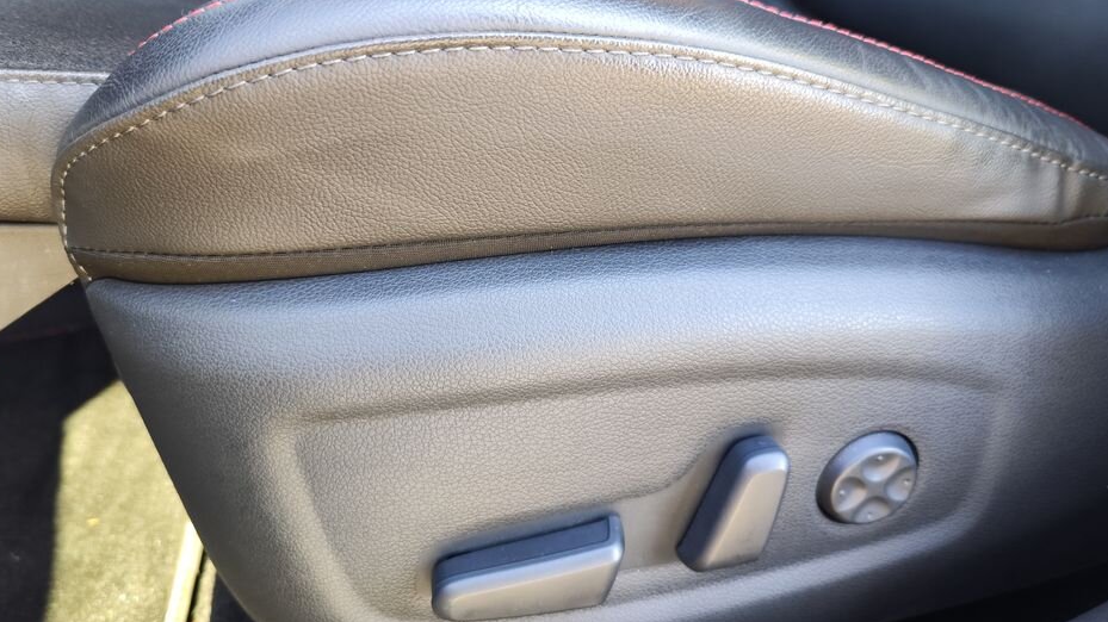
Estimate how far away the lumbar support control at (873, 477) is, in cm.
36.1
